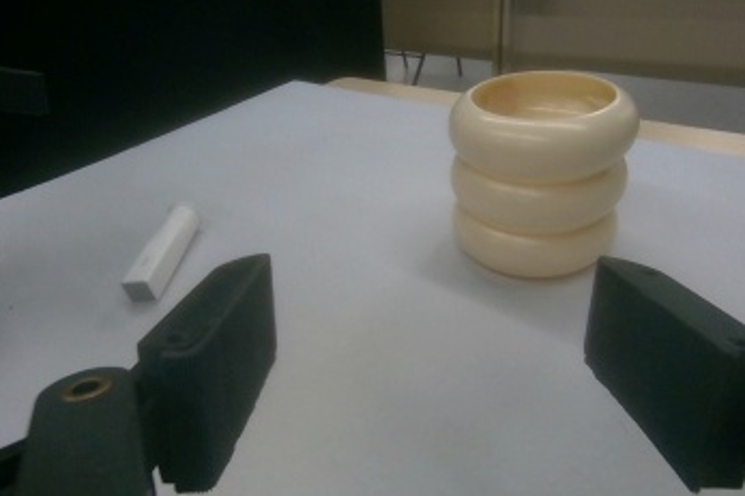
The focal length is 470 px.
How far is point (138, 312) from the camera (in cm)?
30.1
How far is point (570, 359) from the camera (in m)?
0.236
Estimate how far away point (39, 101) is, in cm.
29.2
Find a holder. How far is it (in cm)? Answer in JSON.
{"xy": [542, 170], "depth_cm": 23.9}
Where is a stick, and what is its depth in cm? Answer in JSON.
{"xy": [162, 252], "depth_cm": 31.9}
